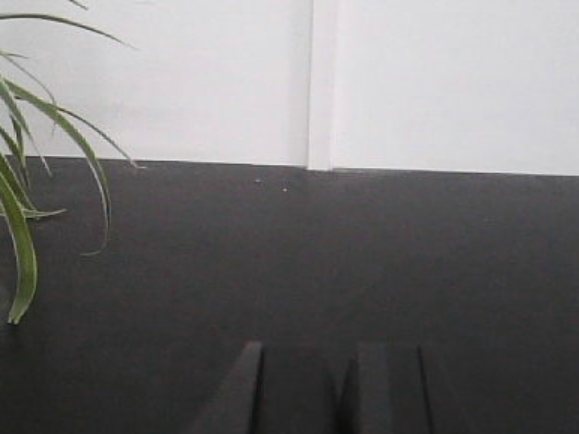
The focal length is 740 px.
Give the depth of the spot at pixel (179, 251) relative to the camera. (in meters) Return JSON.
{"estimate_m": 0.615}
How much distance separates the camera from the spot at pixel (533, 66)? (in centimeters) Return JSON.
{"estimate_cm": 79.9}
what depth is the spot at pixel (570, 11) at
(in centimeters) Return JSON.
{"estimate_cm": 77.7}
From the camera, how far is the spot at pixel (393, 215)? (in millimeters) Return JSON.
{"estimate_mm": 706}
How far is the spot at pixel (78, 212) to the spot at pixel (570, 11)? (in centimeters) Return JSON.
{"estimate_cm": 54.4}
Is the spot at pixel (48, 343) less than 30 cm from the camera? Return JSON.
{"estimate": false}
